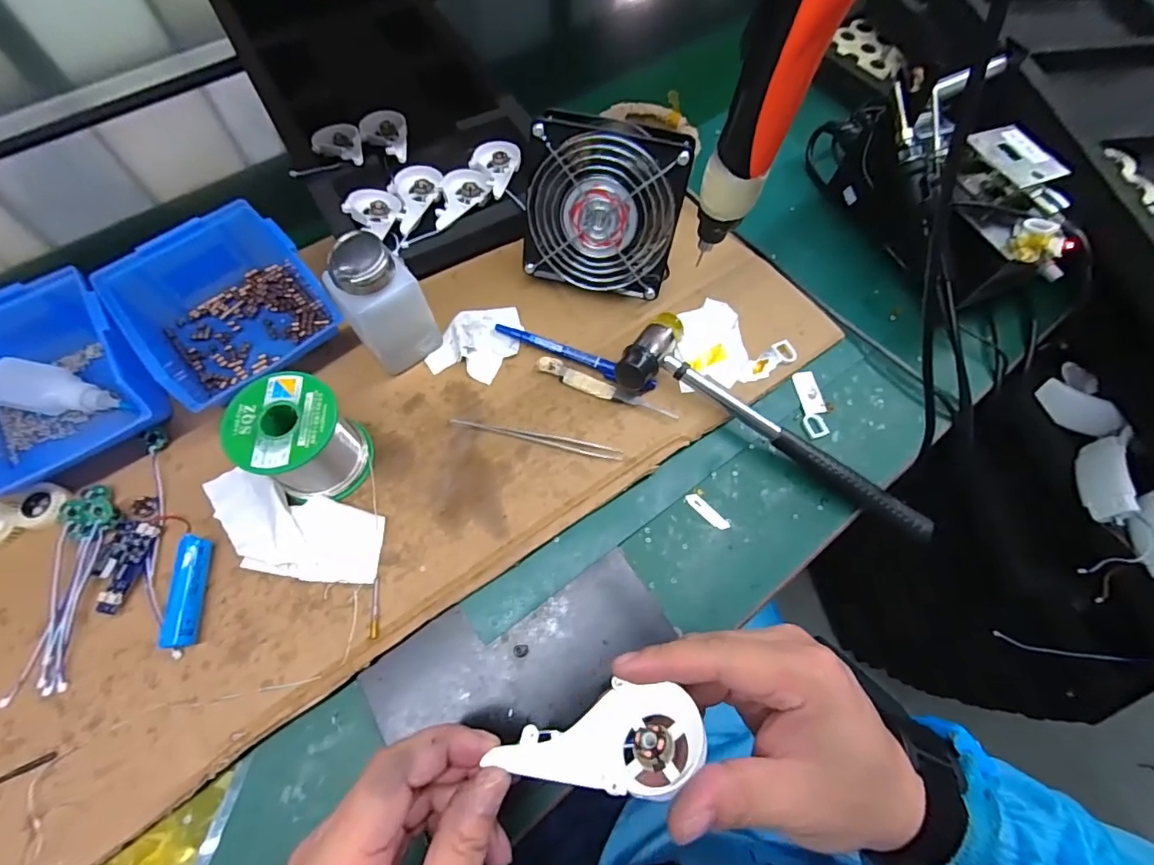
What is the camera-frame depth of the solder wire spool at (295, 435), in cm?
34.4
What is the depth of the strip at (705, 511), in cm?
38.2
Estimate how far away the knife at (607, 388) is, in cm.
40.5
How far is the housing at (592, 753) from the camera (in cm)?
22.1
